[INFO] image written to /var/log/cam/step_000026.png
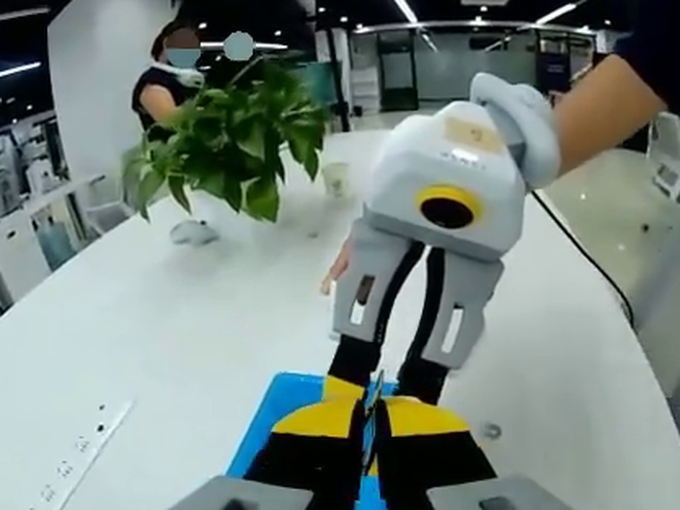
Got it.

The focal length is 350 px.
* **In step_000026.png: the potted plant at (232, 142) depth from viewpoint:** 49.1 cm.
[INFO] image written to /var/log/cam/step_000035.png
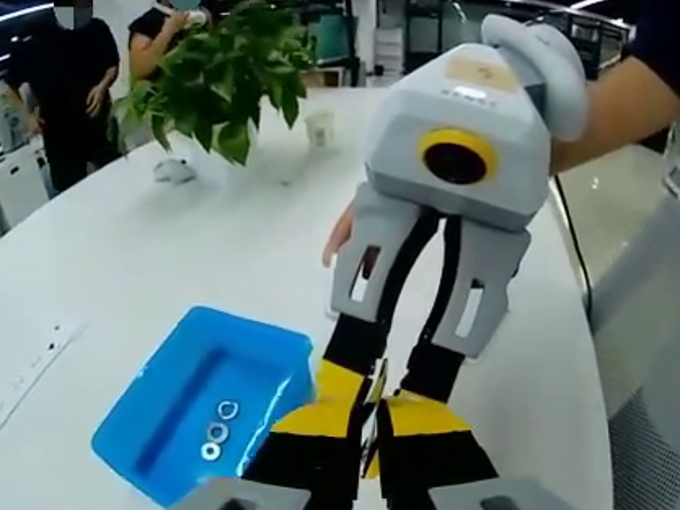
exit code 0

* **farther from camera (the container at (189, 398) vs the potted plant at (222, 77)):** The potted plant.
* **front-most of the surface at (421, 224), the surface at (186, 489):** The surface at (421, 224).
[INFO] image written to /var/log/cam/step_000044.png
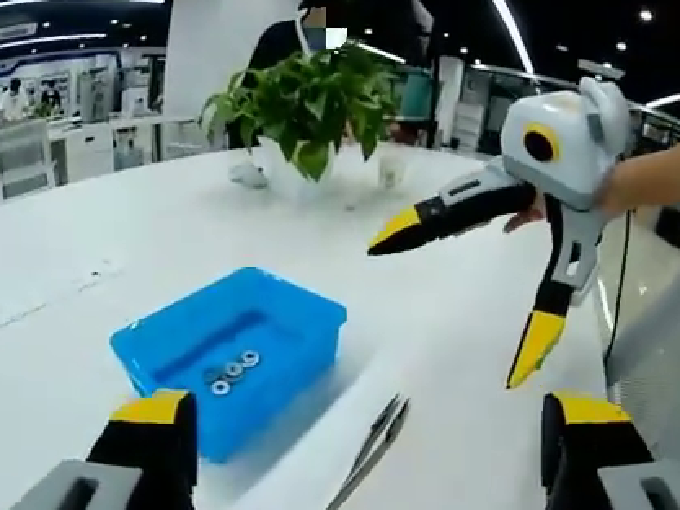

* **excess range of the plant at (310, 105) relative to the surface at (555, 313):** 35.9 cm.
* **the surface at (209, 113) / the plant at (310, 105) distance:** 23.7 cm.
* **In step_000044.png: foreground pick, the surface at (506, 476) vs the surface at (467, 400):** The surface at (506, 476).
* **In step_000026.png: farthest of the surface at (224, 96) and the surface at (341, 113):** The surface at (341, 113).
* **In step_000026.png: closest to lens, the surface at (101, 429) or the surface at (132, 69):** The surface at (101, 429).
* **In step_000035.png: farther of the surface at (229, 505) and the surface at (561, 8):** The surface at (561, 8).
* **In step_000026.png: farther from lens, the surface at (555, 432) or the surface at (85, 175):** The surface at (85, 175).
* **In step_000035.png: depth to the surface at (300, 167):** 70.4 cm.
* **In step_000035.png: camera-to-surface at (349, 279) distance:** 15.2 cm.
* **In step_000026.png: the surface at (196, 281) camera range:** 56.6 cm.
